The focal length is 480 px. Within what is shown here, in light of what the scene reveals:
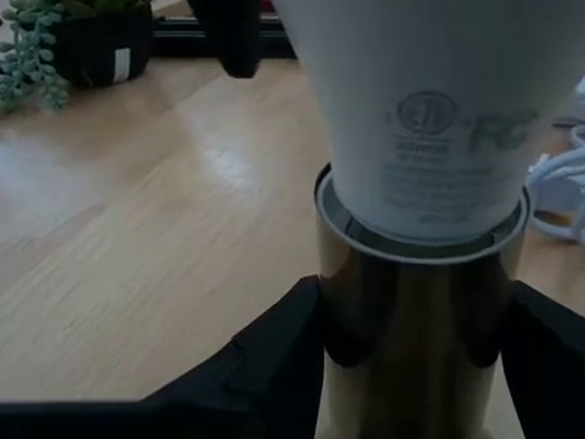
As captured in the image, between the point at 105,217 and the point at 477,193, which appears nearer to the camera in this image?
the point at 477,193

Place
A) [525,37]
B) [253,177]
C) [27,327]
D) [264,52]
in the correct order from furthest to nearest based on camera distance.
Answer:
1. [264,52]
2. [253,177]
3. [27,327]
4. [525,37]

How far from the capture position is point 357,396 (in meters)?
0.097

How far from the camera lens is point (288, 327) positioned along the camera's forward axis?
0.081 meters

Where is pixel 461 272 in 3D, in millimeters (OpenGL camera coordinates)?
(26, -8, -72)

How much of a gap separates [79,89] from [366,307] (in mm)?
403

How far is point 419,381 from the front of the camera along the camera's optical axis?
0.087 metres

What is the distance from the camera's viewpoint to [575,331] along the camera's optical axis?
7.2 centimetres

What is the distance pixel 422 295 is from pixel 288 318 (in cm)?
2.4

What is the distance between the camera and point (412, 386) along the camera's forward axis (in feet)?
0.288

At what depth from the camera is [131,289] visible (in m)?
0.193

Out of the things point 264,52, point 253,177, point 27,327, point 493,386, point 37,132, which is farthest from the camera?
point 264,52

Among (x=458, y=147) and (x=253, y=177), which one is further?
(x=253, y=177)

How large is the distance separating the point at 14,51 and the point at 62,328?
0.291 meters

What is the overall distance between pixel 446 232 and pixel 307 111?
0.264 m

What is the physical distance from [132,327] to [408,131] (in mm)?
143

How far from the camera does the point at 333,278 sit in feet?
0.275

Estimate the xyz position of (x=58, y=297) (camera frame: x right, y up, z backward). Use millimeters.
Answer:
(-87, -29, -195)

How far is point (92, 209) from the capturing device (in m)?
0.248

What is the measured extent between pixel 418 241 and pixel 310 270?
116mm

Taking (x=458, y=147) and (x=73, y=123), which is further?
(x=73, y=123)

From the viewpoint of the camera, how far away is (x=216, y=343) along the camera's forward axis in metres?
0.163

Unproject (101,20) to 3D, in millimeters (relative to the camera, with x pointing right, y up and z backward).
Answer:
(-142, 150, -386)
